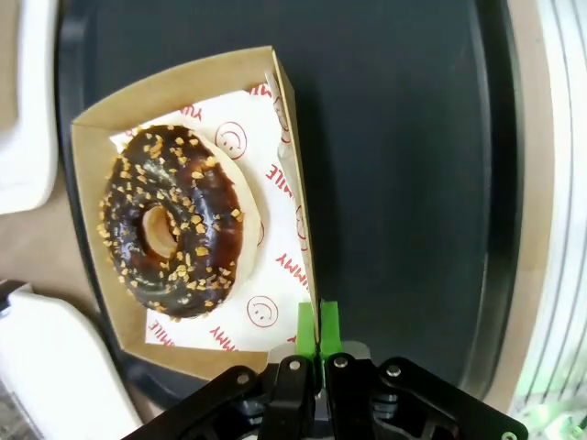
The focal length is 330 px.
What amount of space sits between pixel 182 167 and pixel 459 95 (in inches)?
5.39

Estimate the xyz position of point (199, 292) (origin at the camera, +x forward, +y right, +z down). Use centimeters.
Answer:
(14.6, -4.3, 3.1)

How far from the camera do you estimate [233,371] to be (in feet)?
0.307

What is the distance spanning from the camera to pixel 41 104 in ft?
0.637

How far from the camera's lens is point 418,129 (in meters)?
0.154

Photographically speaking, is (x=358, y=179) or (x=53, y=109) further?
(x=53, y=109)

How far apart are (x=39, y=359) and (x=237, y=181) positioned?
0.350m

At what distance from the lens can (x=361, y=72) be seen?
15.3 cm

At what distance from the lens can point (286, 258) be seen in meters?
0.157

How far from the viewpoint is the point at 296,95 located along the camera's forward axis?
0.162 metres

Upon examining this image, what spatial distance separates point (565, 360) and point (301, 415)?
0.219 metres

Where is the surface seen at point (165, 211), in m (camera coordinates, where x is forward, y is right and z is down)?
(0.156, -0.063, -0.007)

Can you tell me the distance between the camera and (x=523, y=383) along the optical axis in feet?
0.583

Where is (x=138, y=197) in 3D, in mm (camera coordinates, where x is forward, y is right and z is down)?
(142, -72, -13)

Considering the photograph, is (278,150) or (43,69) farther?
(43,69)

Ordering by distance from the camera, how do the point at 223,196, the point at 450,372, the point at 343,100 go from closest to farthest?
the point at 223,196, the point at 343,100, the point at 450,372

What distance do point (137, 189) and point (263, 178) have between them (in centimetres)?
5.9

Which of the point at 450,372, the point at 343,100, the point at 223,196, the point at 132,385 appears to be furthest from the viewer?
the point at 132,385

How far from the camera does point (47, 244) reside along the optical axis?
0.238 metres

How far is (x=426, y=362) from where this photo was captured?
0.612 feet

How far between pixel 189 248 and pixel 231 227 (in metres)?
0.021

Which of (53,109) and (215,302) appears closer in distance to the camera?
(215,302)

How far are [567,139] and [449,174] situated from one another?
0.258 ft
